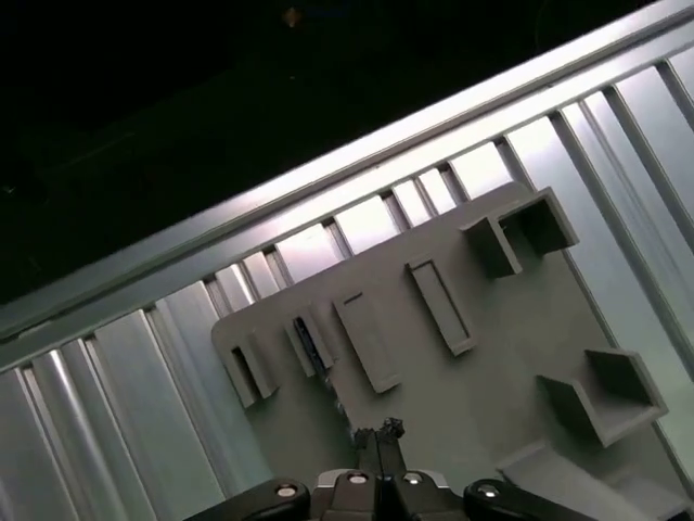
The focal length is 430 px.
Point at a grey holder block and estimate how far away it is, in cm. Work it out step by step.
Pixel: (611, 398)
Edge pixels: (558, 418), (646, 371)
Size in pixels = √((646 - 558)² + (418 - 371)²) = 100 px
Physical size ≈ 5.2 cm
Depth = focal length · physical size / size in pixels = 430 · 5.2 / 100 = 22.4 cm
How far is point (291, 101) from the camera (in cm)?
103.7
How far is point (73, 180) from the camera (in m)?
1.014
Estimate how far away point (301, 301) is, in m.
0.250
